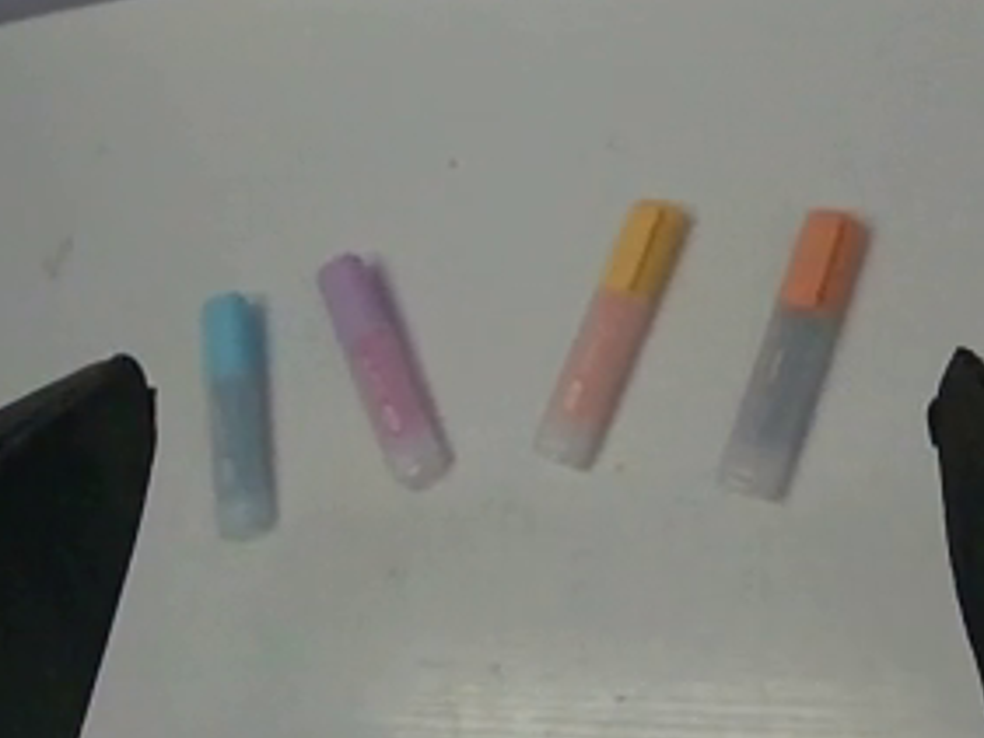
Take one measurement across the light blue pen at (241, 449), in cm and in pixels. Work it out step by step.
True span ≈ 11.8 cm
Edge pixels: (229, 294), (248, 538)
Apparent span = √((248 - 229)² + (538 - 294)²) = 245 px
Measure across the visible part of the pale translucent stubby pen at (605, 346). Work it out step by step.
True span ≈ 11.4 cm
Edge pixels: (560, 458), (664, 206)
Apparent span = √((664 - 560)² + (458 - 206)²) = 273 px
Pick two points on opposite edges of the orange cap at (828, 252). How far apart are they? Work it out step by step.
True span ≈ 4.1 cm
Edge pixels: (811, 309), (840, 212)
Apparent span = √((840 - 811)² + (309 - 212)²) = 101 px
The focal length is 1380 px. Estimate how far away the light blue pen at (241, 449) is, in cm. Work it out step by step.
Depth = focal length · true span / apparent span = 1380 · 11.8 / 245 = 66.5 cm
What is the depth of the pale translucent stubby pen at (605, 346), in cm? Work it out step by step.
Depth = focal length · true span / apparent span = 1380 · 11.4 / 273 = 57.6 cm
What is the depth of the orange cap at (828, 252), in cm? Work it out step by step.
Depth = focal length · true span / apparent span = 1380 · 4.1 / 101 = 56.0 cm
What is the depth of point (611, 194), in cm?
61.5
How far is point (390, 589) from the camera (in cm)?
57.1
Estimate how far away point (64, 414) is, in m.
0.129
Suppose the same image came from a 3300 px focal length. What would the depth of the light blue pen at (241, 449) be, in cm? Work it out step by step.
Depth = focal length · true span / apparent span = 3300 · 11.8 / 245 = 158.9 cm
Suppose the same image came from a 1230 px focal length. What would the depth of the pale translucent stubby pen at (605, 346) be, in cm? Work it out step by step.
Depth = focal length · true span / apparent span = 1230 · 11.4 / 273 = 51.4 cm
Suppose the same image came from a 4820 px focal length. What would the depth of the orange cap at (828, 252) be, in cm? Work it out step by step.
Depth = focal length · true span / apparent span = 4820 · 4.1 / 101 = 195.7 cm
